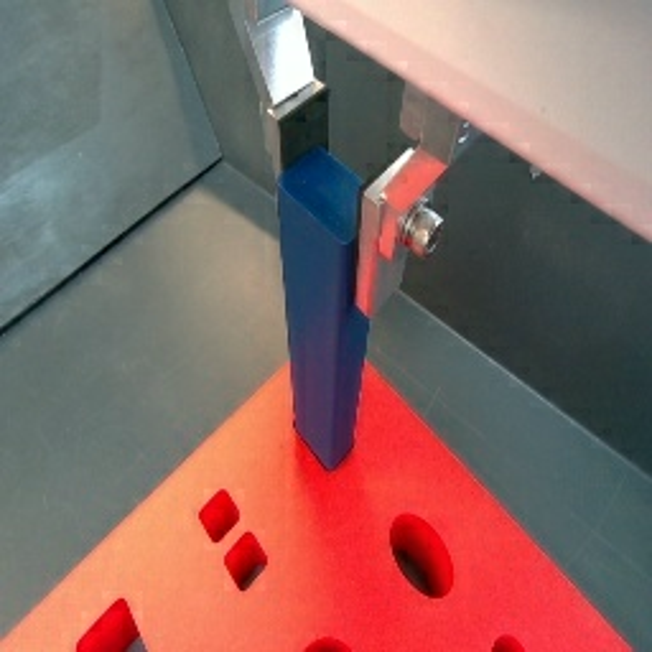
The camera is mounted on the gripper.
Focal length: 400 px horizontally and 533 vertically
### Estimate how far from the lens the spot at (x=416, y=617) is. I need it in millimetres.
198 mm

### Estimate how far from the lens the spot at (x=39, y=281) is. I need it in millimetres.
363 mm

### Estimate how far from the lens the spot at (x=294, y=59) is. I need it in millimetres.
128 mm

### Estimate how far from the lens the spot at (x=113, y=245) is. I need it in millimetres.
400 mm

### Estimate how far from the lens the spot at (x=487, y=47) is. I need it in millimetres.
66 mm

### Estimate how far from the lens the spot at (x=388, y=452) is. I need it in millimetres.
240 mm

